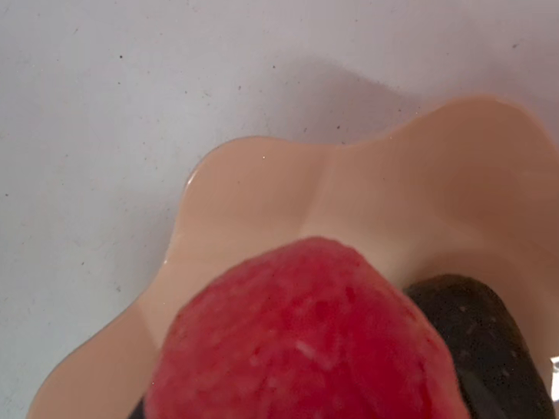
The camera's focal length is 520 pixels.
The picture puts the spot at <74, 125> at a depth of 27cm.
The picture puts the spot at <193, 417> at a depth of 8cm.
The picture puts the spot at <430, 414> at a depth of 8cm.
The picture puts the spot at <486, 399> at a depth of 9cm.
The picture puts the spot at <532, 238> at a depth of 20cm.
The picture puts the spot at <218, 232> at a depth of 21cm.
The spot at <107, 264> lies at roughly 26cm from the camera.
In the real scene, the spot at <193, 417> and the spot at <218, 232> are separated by 13cm, point to point.
